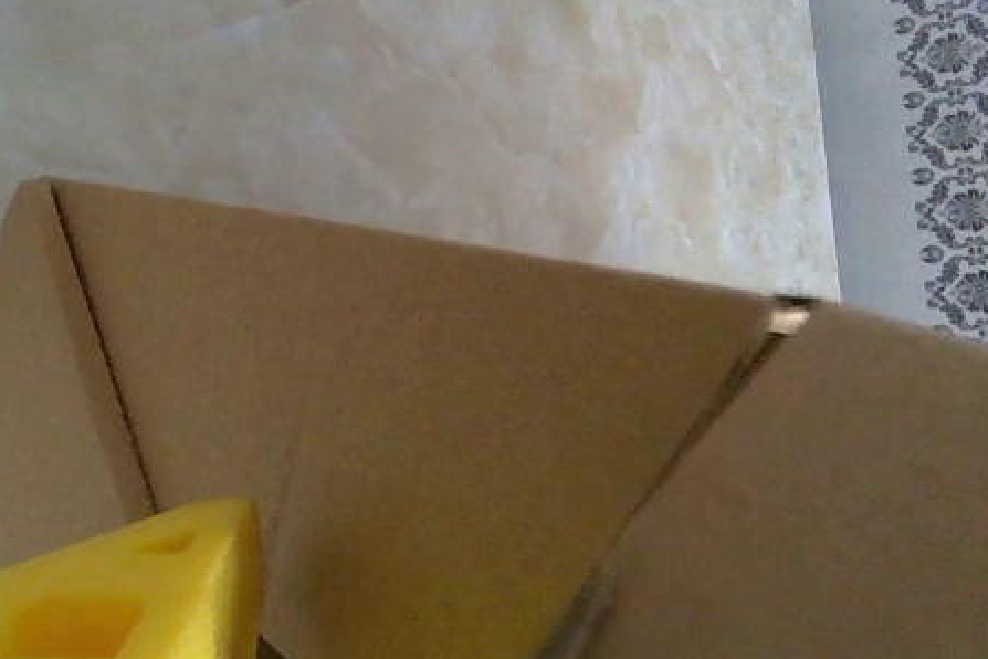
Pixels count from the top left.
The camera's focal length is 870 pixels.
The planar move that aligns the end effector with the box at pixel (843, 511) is three centimetres right and three centimetres up.
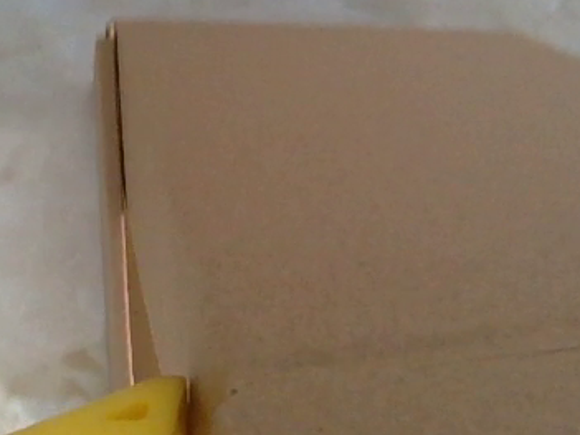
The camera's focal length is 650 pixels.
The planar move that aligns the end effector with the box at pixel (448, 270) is three centimetres right and two centimetres up.
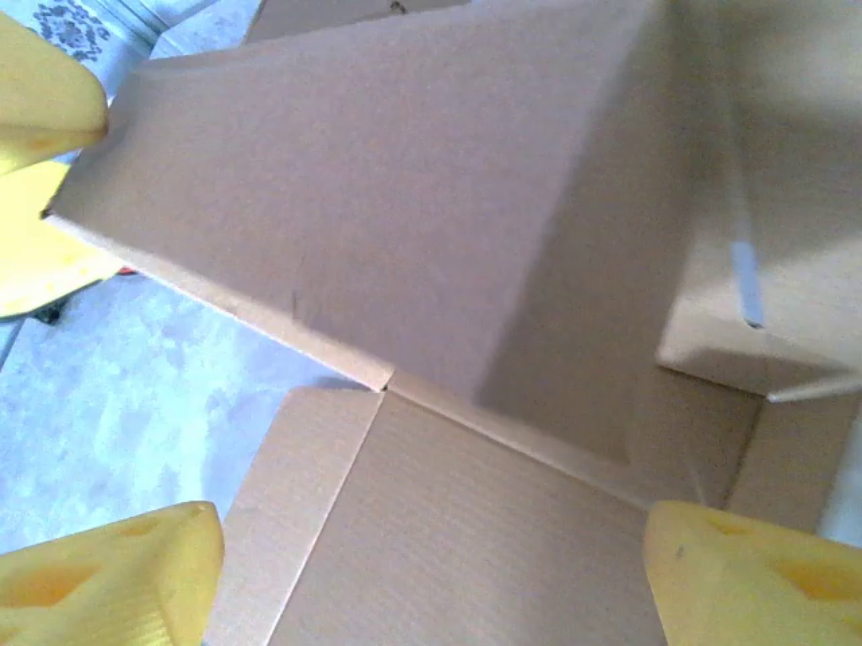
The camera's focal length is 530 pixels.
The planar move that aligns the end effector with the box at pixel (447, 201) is zero centimetres right and six centimetres up.
